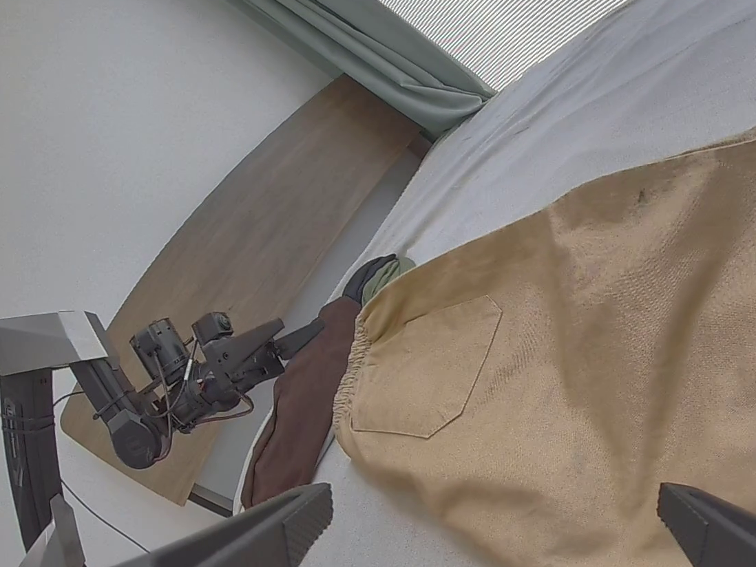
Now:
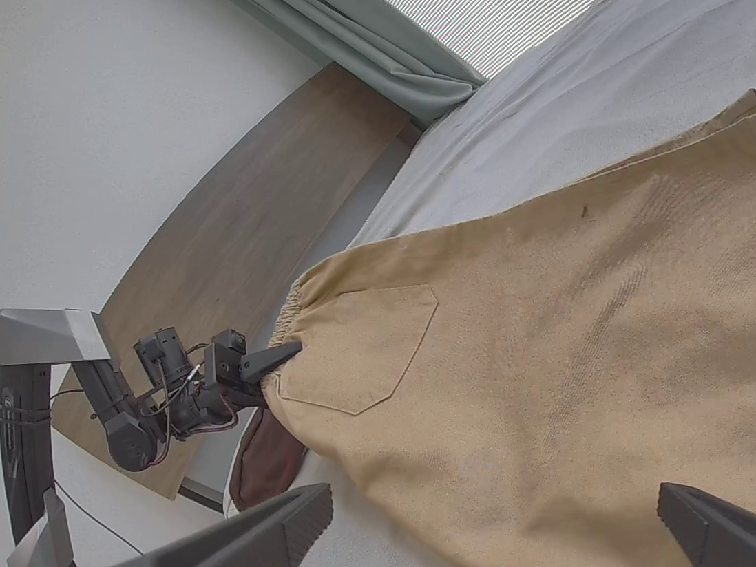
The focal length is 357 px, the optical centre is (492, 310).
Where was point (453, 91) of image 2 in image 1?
[462, 103]
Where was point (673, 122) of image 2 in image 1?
[683, 146]
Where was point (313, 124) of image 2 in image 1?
[324, 136]
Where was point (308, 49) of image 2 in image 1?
[318, 61]
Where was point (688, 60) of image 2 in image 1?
[697, 81]
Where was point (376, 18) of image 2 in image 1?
[386, 31]
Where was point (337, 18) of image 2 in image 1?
[348, 31]
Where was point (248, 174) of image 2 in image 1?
[260, 184]
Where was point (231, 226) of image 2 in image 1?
[243, 236]
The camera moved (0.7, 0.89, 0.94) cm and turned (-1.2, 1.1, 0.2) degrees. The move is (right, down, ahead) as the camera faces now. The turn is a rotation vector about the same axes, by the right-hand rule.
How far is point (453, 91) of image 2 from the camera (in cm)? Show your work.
In image 1: (462, 103)
Lens distortion: too large to triangulate
Depth by eye ≈ 112.7 cm
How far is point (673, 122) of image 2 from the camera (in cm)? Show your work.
In image 1: (683, 146)
Lens distortion: too large to triangulate
Depth by eye ≈ 23.3 cm
